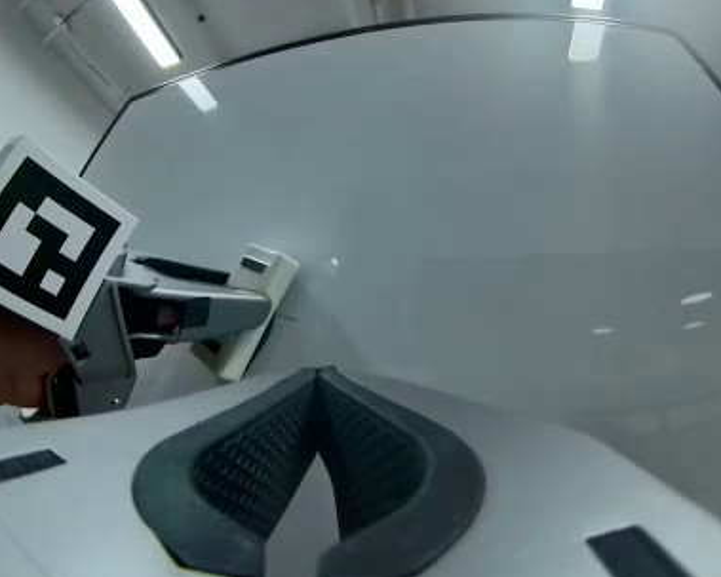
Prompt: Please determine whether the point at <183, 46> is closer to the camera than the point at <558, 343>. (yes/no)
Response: No.

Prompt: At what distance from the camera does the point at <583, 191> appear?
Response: 0.223 m.

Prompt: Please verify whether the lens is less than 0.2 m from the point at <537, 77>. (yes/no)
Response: No.

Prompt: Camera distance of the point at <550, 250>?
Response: 0.220 m.

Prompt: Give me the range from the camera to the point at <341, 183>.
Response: 0.282 m.

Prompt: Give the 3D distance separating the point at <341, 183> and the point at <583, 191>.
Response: 0.236 m.

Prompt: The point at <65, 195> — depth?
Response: 0.087 m.

